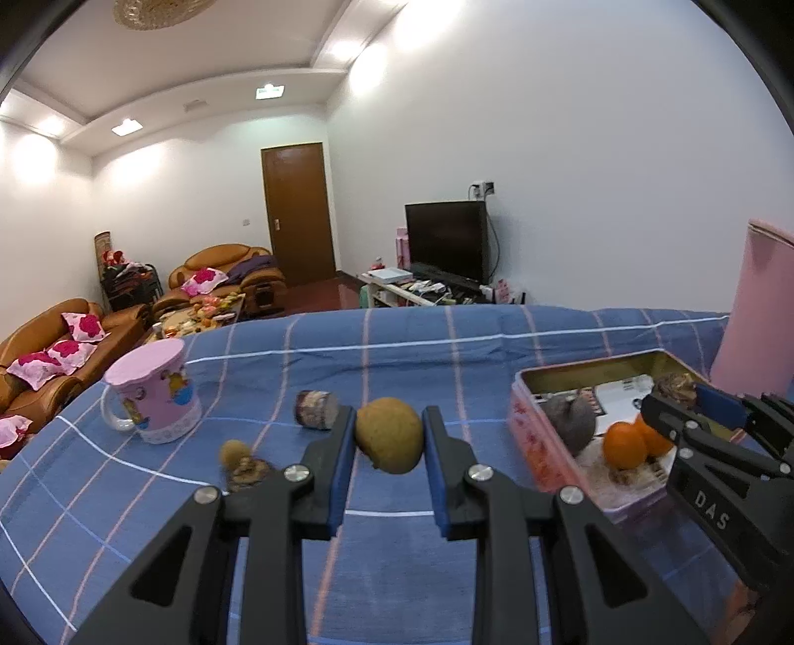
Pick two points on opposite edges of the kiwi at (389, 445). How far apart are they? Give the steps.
Physical size ≈ 2.8 cm
Endpoints: (389, 397), (389, 473)
Size in pixels = 473 − 397 = 76 px
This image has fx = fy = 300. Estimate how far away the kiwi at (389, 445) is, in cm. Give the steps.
Depth = focal length × physical size / size in pixels = 300 × 2.8 / 76 = 11.1 cm
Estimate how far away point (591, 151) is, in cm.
85.0
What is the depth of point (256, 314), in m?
3.063
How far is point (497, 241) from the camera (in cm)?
153.9
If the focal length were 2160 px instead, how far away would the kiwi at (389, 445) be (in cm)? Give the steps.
Depth = focal length × physical size / size in pixels = 2160 × 2.8 / 76 = 79.6 cm
